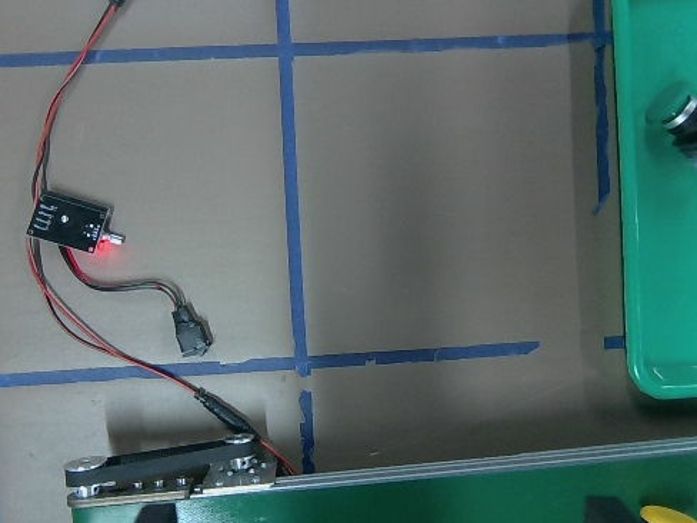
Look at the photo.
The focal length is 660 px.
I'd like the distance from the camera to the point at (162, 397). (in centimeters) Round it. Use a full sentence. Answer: The point at (162, 397) has a depth from the camera of 50 cm.
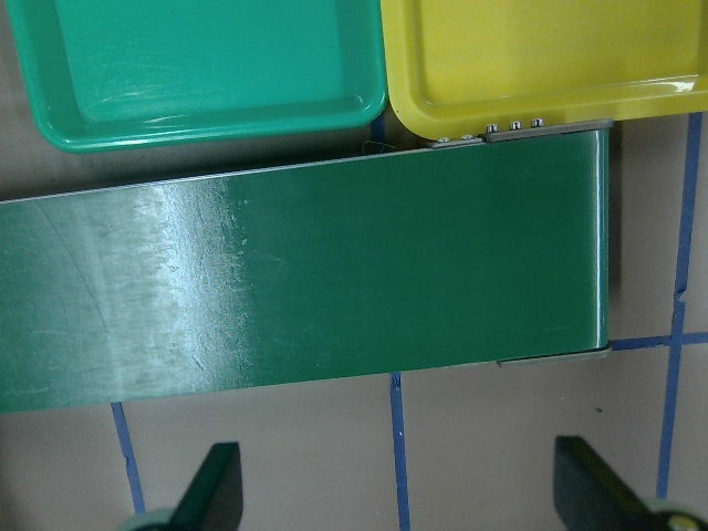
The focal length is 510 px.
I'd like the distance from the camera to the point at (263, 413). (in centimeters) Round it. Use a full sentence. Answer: The point at (263, 413) has a depth from the camera of 45 cm.
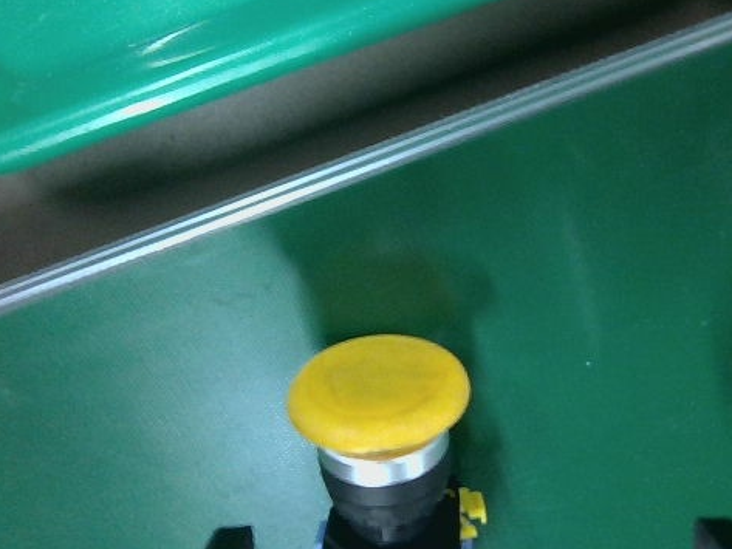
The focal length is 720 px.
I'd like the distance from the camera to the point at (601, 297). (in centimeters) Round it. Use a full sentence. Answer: The point at (601, 297) has a depth from the camera of 16 cm.
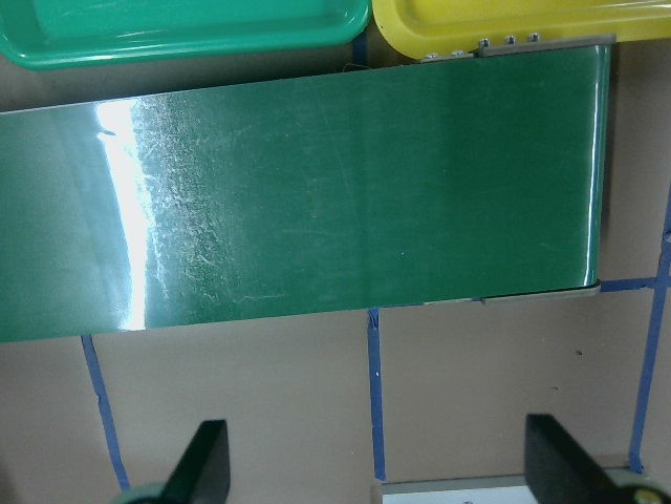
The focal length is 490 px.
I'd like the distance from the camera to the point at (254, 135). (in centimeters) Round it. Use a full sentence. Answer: The point at (254, 135) has a depth from the camera of 29 cm.
